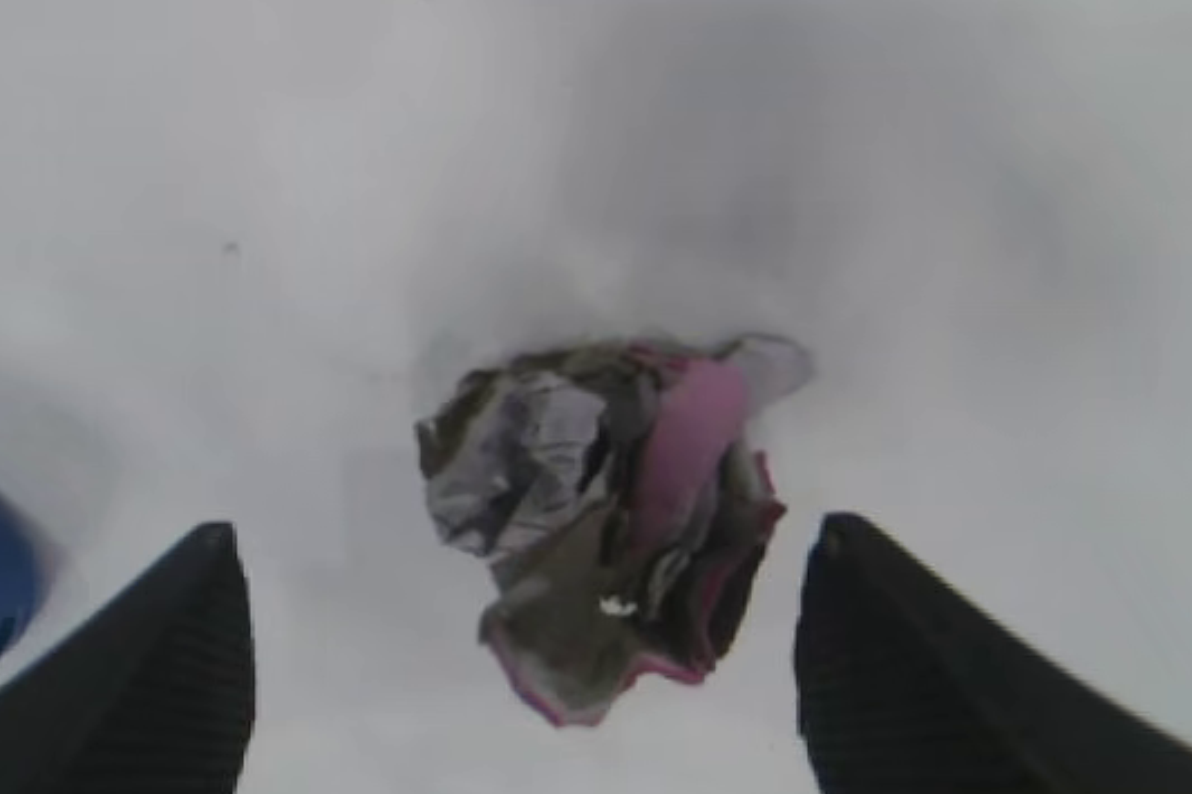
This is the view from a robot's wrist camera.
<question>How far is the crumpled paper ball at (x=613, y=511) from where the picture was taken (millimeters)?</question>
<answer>around 117 millimeters</answer>
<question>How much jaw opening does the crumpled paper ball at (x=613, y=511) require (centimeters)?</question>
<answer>around 3.8 centimeters</answer>
